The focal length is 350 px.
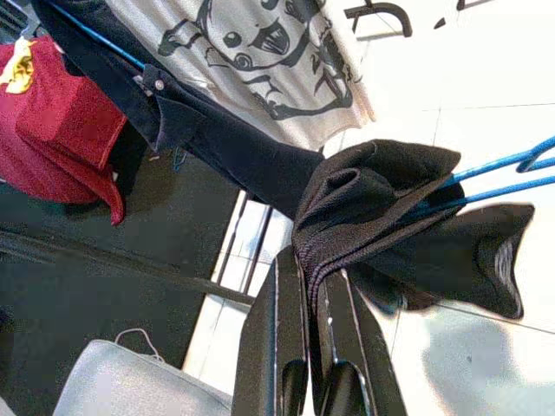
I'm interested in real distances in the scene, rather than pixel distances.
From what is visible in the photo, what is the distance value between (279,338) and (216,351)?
113.4cm

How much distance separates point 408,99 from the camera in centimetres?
107.5

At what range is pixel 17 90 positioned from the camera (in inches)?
52.82

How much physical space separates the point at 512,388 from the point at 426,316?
208 mm

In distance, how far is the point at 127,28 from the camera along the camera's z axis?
46.7 cm

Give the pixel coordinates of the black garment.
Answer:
[372, 199]

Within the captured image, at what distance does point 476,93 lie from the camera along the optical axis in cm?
97.2

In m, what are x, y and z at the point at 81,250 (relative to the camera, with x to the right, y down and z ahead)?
(-0.279, 0.064, 0.497)

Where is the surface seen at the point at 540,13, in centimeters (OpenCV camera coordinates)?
(72.4, -52.8, 96.2)

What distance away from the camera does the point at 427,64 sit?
108.8 centimetres

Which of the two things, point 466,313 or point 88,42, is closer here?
point 88,42

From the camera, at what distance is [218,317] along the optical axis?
1.15 m

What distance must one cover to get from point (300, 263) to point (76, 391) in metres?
1.04

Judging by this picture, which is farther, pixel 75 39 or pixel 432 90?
pixel 432 90

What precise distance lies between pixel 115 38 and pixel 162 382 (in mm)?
688

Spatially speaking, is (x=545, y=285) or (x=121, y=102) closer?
(x=121, y=102)

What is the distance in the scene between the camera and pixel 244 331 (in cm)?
7.8

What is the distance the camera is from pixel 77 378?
894 mm
